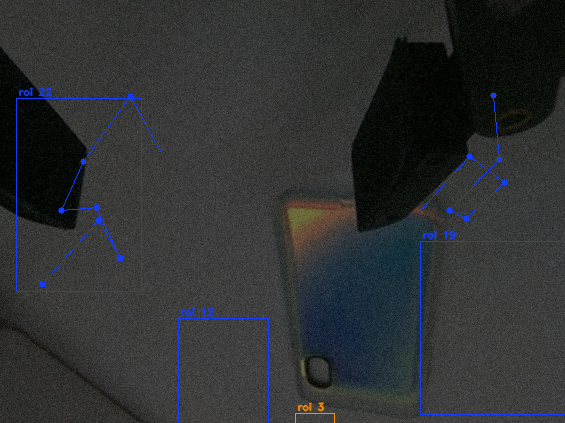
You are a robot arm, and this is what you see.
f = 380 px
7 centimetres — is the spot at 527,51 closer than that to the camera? Yes
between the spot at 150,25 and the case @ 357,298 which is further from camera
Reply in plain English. The case @ 357,298 sits farther back.
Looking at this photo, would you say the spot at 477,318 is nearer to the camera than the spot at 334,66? No
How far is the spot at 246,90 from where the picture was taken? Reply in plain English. Roughly 15.7 centimetres from the viewpoint.
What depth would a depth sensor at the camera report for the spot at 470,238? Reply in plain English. Around 16.8 centimetres.
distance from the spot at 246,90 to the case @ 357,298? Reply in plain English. Around 11.8 centimetres.
